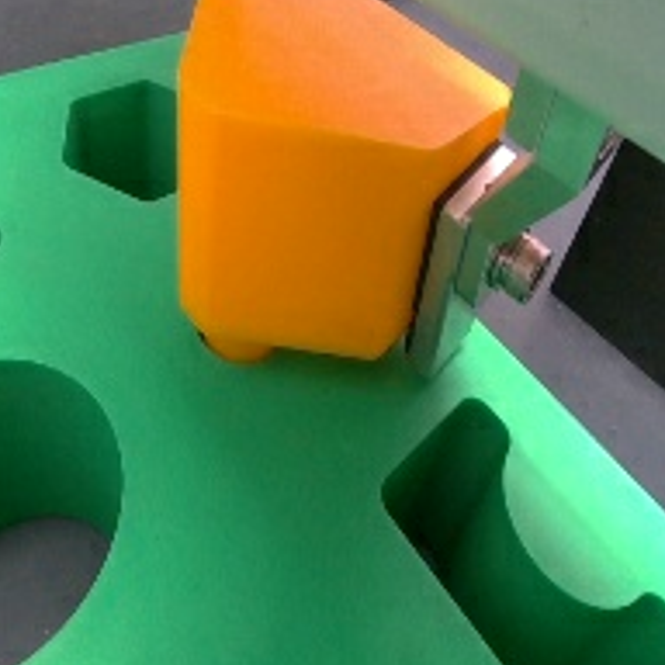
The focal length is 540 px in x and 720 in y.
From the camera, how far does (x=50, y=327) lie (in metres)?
0.129

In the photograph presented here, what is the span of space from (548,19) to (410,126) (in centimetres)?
3.6

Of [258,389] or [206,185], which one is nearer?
[206,185]

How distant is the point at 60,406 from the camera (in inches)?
5.07

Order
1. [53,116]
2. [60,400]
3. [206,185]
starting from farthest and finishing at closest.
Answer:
1. [53,116]
2. [60,400]
3. [206,185]

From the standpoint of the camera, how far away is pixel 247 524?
0.362 ft

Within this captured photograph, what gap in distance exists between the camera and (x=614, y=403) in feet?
0.753

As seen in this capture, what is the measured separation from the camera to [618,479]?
13.7 cm

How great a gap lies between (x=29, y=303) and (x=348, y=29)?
0.302ft

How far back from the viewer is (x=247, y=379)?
0.132m

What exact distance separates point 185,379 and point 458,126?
7.4cm

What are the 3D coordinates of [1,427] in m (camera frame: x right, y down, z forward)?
(-0.084, 0.018, 0.131)

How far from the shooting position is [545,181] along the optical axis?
9.7cm

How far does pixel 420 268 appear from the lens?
0.387 feet

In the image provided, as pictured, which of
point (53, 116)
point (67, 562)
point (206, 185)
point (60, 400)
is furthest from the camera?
point (53, 116)

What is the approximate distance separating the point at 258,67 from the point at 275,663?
0.279ft

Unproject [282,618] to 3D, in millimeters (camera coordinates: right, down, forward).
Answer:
(-10, 41, 101)

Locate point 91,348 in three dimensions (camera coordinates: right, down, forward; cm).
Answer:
(-5.8, 0.3, 12.8)

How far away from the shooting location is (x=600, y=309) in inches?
9.74

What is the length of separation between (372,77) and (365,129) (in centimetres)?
1.7

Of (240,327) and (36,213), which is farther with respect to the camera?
(36,213)

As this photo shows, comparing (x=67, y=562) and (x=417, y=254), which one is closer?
(x=417, y=254)

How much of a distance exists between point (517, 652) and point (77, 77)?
197mm
